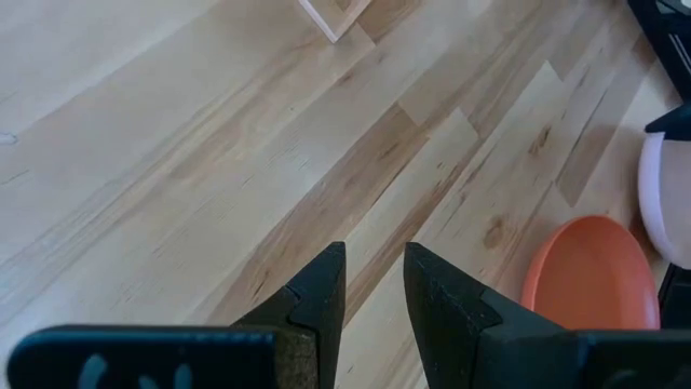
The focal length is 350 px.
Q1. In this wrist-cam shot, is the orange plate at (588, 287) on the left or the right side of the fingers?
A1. Right.

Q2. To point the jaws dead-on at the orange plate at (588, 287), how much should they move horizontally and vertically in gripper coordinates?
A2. Right: 0.245 m and down: 0.160 m.

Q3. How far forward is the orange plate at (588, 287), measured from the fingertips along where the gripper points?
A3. Approx. 0.218 m.

